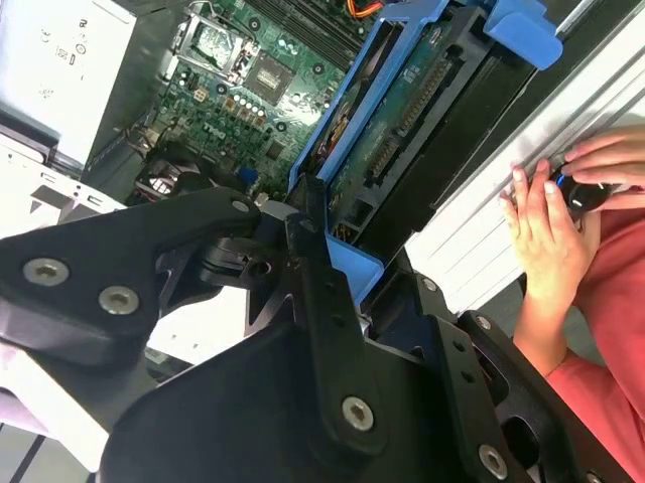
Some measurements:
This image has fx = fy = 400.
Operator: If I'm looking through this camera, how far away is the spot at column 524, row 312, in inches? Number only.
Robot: 23.7
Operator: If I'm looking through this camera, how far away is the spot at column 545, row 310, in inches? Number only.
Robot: 22.3
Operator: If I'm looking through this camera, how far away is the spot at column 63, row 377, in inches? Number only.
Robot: 2.4
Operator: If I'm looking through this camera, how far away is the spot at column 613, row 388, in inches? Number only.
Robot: 24.3
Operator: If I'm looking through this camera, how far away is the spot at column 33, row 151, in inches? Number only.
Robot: 12.1
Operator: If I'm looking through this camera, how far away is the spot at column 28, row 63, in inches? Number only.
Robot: 11.1
